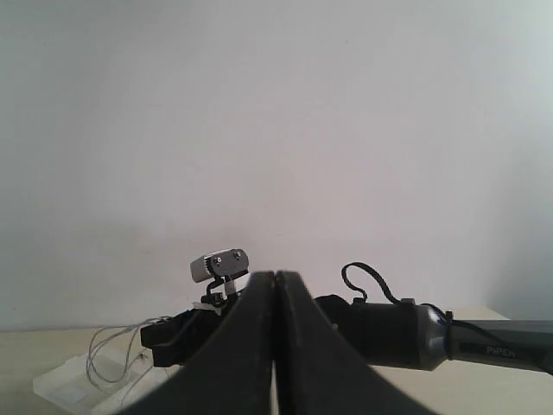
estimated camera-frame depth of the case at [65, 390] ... 0.53 m
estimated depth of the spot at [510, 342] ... 0.35 m
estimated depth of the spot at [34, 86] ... 0.59 m
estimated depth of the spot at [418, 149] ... 0.85 m
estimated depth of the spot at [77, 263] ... 0.66 m
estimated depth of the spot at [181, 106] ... 0.67 m
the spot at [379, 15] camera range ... 0.75 m
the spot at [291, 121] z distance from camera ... 0.74 m
